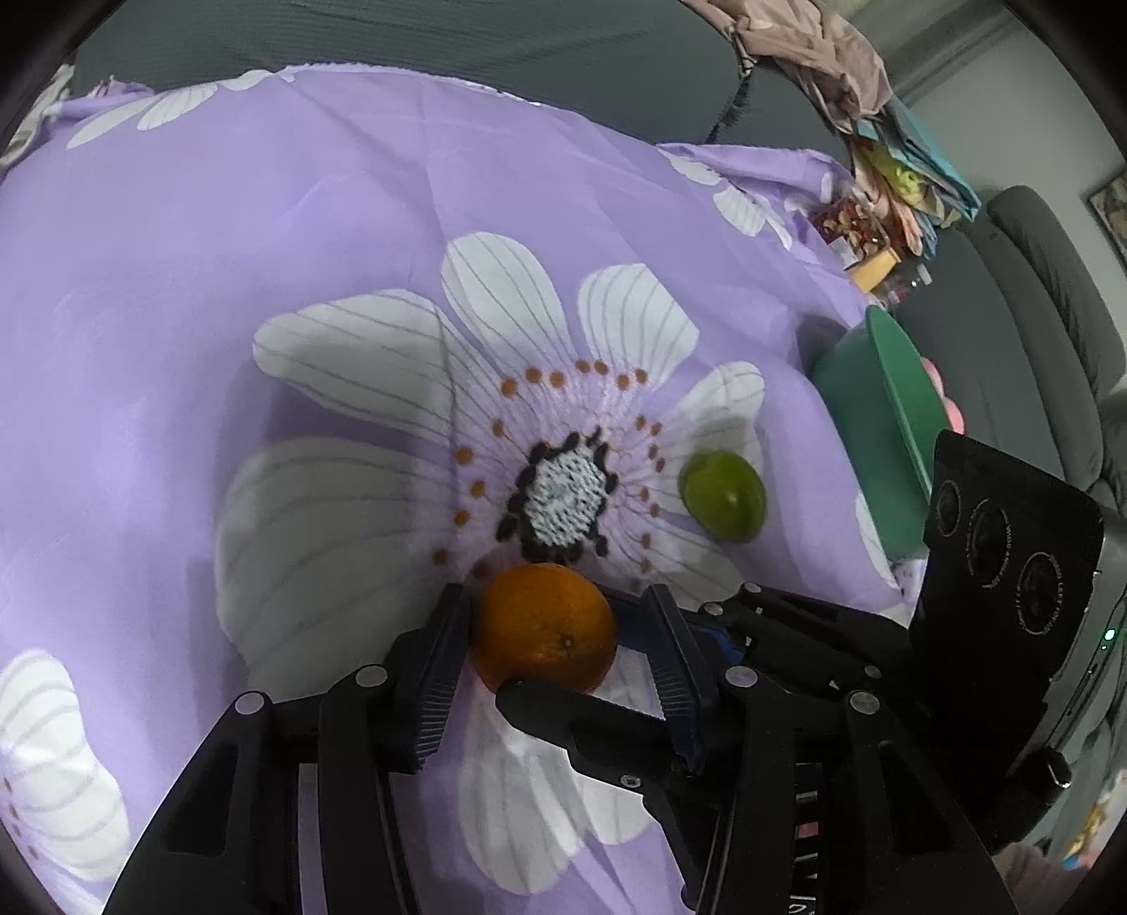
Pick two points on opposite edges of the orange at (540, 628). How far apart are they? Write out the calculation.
Actual size: about 3.8 cm
Endpoints: (472, 628), (616, 628)
Size in pixels = 616 - 472 = 144 px
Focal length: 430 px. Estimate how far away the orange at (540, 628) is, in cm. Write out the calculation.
Distance from the camera = focal length * actual size / size in pixels = 430 * 3.8 / 144 = 11.3 cm
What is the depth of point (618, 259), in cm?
20.2
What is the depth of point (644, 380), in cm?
15.8
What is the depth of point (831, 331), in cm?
32.0
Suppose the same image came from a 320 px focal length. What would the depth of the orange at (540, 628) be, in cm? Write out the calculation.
Distance from the camera = focal length * actual size / size in pixels = 320 * 3.8 / 144 = 8.4 cm
